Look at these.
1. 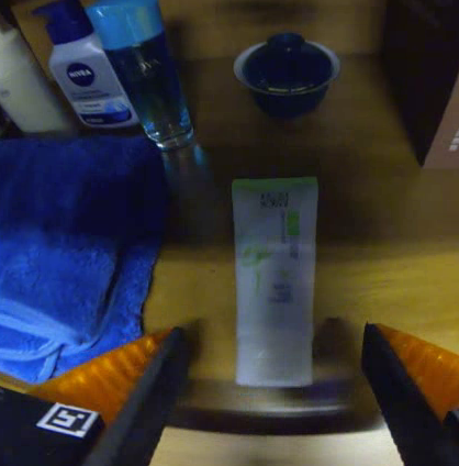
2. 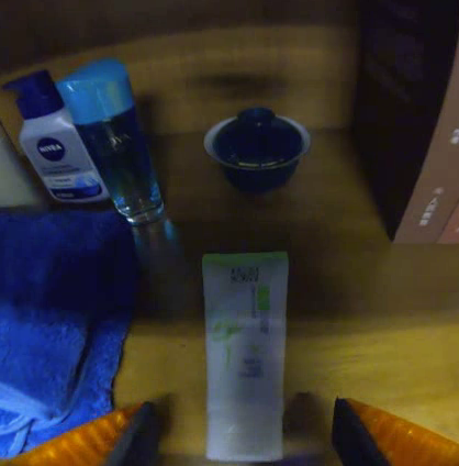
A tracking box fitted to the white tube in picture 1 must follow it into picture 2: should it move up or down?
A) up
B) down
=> B)
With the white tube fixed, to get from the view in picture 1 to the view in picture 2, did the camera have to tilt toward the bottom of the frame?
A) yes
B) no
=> B)
